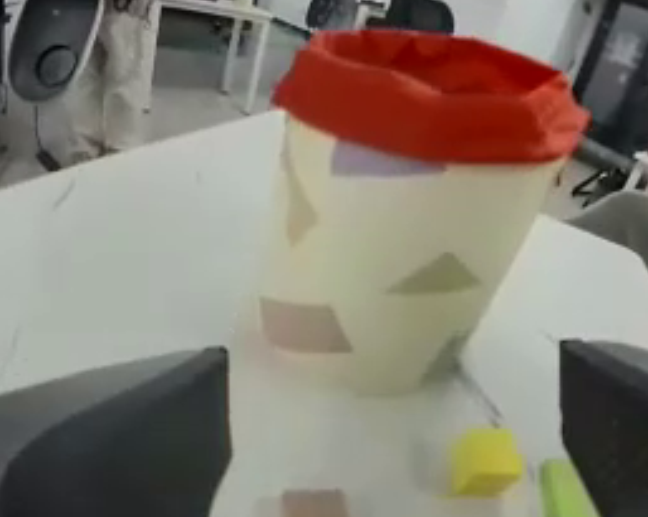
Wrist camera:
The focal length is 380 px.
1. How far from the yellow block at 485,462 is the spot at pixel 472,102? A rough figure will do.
194mm
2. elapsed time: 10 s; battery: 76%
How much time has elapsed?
10 s have elapsed.
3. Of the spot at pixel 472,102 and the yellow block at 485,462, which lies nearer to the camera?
the spot at pixel 472,102
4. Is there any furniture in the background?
Yes, there is.
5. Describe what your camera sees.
A cream bin with coloured shapes and a red liner folded over its rim stands on a white table, with a few small coloured blocks near your dark gripper fingers and an office-like room behind.
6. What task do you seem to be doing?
You may be picking up small blocks from the table, perhaps to put them in the bin.
